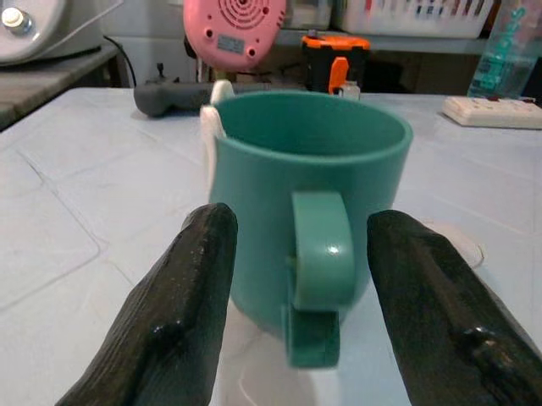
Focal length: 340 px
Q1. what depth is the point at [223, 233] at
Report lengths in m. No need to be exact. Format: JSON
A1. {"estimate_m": 0.09}

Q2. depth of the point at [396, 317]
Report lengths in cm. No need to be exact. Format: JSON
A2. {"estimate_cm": 8}

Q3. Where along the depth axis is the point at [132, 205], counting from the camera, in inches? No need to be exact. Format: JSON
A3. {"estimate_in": 10}

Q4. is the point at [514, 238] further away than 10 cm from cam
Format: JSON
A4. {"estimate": true}

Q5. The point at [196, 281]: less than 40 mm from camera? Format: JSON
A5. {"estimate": false}

